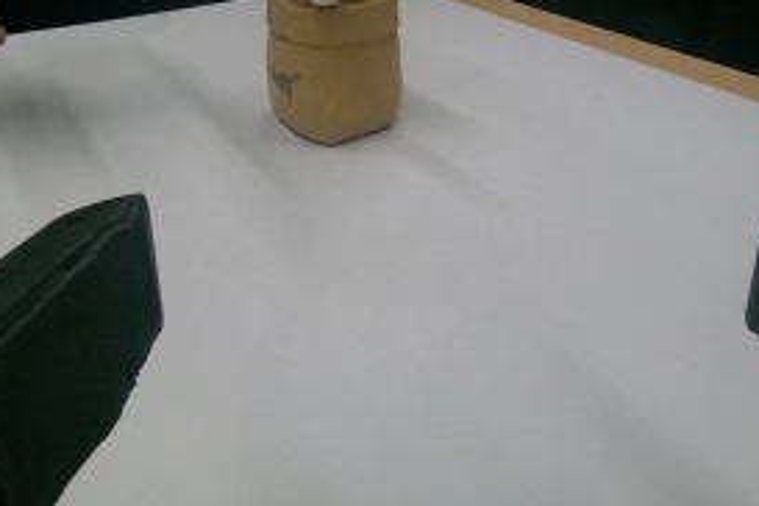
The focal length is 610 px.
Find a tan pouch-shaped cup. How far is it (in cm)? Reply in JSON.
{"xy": [335, 51], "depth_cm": 31.4}
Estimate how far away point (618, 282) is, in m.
0.240
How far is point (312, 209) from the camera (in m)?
0.285
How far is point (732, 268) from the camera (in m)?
0.248
